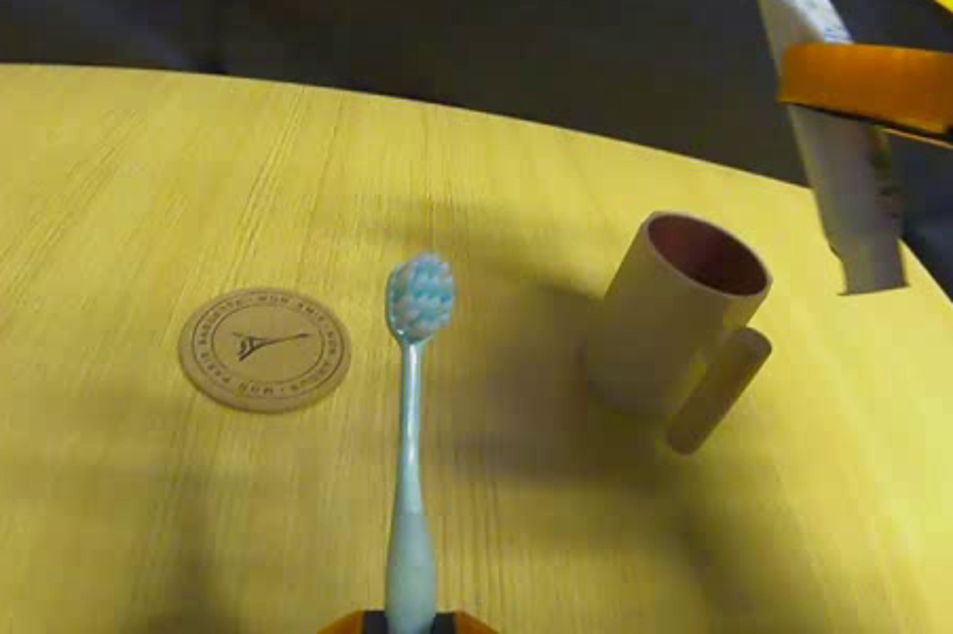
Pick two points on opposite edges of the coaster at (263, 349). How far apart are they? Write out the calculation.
Real size ≈ 8.9 cm
Opposite edges: (180, 350), (351, 350)
Apparent size = 351 - 180 = 171 px
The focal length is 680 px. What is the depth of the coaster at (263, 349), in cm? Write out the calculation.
Depth = focal length · real size / apparent size = 680 · 8.9 / 171 = 35.4 cm
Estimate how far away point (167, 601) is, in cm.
22.9
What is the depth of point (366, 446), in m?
0.309
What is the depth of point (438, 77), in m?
0.575
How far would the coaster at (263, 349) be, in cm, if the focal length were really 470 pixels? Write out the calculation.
Depth = focal length · real size / apparent size = 470 · 8.9 / 171 = 24.5 cm
